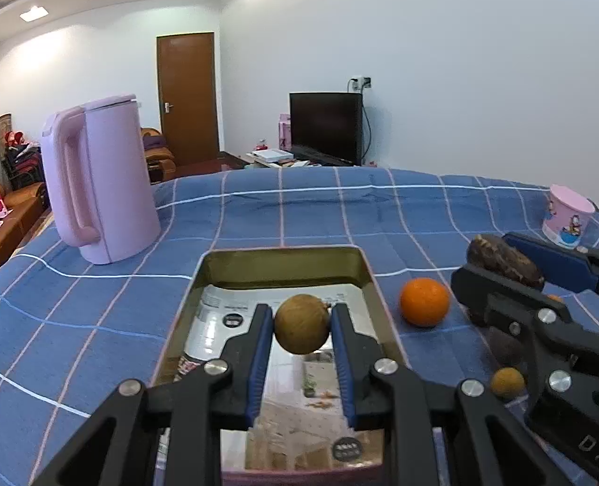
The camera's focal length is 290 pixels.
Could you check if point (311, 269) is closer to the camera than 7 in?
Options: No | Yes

No

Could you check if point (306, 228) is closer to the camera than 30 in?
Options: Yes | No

Yes

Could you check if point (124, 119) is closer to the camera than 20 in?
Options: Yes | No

Yes

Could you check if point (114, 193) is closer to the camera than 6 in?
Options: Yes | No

No

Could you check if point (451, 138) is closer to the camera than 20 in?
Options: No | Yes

No

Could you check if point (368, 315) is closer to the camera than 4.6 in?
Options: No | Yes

No

